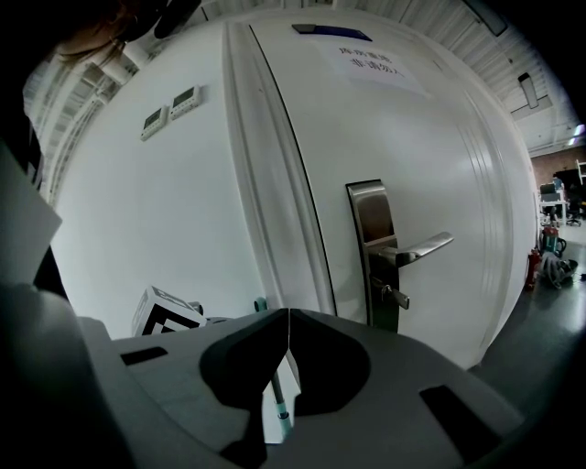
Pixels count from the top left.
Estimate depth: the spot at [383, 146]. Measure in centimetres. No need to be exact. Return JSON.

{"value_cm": 21}

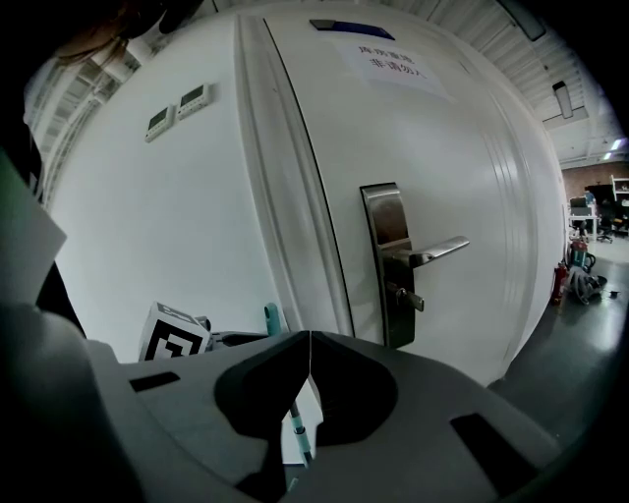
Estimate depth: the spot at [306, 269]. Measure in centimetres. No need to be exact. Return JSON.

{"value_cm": 23}

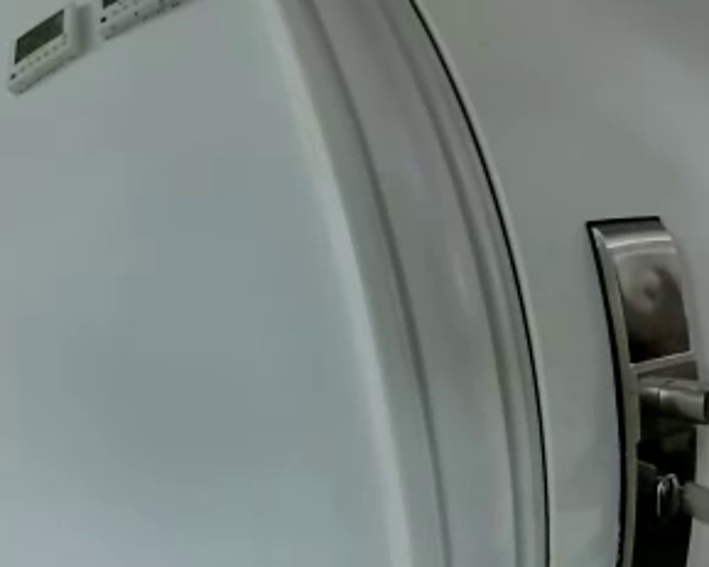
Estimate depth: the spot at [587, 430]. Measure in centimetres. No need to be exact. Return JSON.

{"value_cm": 23}

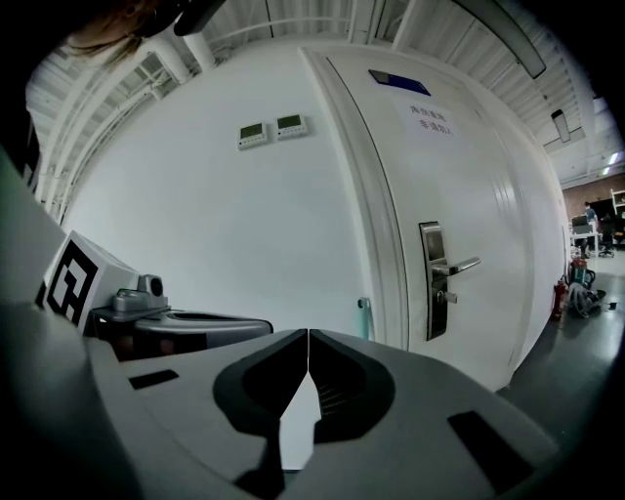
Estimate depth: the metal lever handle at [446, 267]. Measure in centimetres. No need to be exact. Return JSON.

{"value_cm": 30}

